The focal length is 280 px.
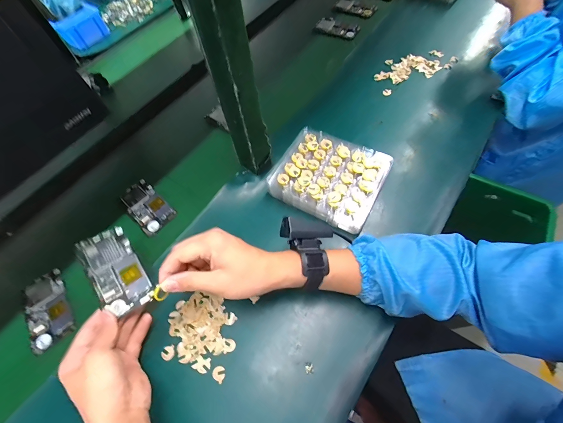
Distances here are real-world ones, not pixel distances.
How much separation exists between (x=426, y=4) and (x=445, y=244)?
808 mm

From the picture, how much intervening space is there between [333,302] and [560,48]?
23.93 inches

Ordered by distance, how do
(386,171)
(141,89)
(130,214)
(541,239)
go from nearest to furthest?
1. (386,171)
2. (130,214)
3. (541,239)
4. (141,89)

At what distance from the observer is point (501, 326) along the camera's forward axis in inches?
11.52

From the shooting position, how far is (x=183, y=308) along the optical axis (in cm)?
41.6

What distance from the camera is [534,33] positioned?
513 millimetres

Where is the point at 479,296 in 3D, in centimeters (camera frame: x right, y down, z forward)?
(22.9, 9.9, 31.9)

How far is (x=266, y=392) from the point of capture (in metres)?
0.37

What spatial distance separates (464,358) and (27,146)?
0.86 m

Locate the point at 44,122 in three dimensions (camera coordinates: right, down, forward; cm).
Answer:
(-43.4, -16.3, 50.6)

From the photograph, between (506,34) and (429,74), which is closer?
(506,34)

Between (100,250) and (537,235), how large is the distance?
3.000 ft

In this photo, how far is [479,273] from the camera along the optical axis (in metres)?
0.32

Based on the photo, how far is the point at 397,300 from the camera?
35.0 centimetres

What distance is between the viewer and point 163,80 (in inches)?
32.37

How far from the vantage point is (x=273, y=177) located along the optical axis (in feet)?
1.58

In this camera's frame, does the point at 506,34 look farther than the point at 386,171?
Yes

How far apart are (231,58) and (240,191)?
0.749 feet

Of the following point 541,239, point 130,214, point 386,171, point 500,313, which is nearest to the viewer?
point 500,313

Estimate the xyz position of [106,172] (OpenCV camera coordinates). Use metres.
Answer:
(-0.384, -0.085, 0.606)

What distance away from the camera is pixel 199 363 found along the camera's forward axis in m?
0.38

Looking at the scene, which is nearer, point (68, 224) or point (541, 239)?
point (68, 224)

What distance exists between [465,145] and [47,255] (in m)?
1.02
